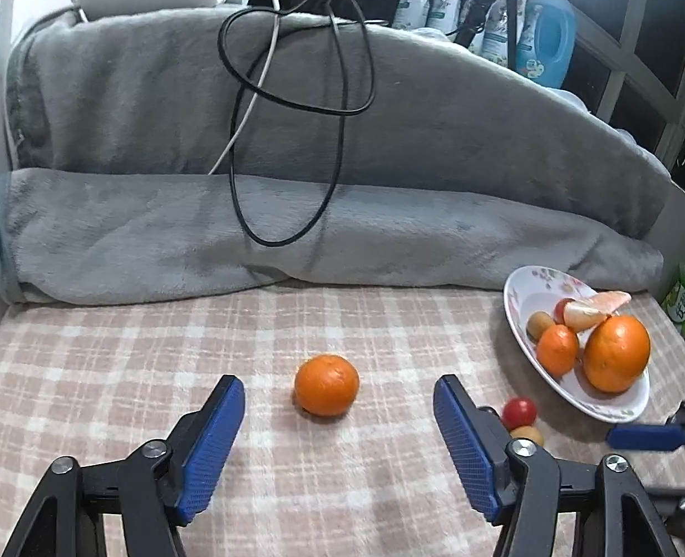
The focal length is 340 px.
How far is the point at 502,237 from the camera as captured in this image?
0.975 feet

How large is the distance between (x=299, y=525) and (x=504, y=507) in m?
0.121

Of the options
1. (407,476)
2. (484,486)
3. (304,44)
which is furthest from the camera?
(304,44)

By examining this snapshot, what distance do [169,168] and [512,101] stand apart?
11.55 inches

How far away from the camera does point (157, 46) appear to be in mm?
171

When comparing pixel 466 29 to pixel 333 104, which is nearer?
pixel 333 104

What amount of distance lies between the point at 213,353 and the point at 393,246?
0.153 metres

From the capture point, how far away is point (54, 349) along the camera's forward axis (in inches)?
6.69

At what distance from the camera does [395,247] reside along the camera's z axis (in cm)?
26.3

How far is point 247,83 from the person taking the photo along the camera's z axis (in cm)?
13.3

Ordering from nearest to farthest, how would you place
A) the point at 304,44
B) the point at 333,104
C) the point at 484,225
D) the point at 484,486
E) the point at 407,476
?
the point at 484,486 → the point at 407,476 → the point at 304,44 → the point at 333,104 → the point at 484,225

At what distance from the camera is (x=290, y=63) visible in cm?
20.4

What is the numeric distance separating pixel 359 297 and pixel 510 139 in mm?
204

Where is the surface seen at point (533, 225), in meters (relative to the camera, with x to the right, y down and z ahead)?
(0.197, -0.056, 0.311)

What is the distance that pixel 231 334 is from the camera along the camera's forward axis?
0.220m

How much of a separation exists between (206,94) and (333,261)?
15.8 centimetres

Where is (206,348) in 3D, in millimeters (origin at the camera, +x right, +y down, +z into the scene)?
(-88, 44, 206)

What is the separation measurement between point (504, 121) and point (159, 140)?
0.287 meters

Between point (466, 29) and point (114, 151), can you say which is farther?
point (466, 29)

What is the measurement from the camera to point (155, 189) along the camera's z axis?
0.221 metres

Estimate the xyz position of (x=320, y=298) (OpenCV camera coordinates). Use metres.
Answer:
(-0.017, 0.015, 0.261)

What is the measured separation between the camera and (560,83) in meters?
0.508

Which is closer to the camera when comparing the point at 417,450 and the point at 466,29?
the point at 417,450
